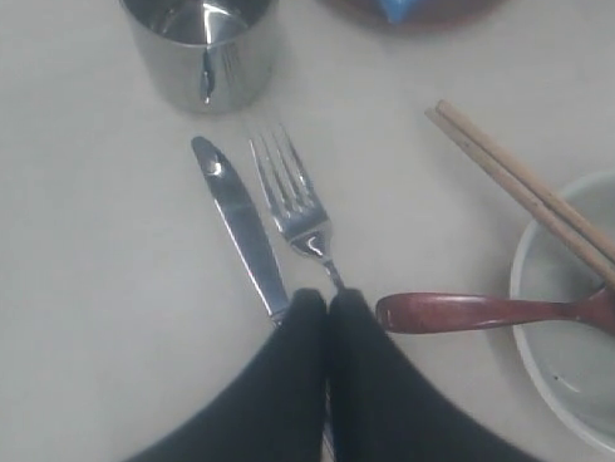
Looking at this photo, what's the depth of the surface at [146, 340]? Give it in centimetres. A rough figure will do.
31 cm
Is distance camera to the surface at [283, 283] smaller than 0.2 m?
no
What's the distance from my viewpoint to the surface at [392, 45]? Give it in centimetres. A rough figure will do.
36 cm
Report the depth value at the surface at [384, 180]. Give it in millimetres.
336 mm
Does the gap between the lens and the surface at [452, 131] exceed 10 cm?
yes
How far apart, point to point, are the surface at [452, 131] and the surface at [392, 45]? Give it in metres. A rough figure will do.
0.08 m
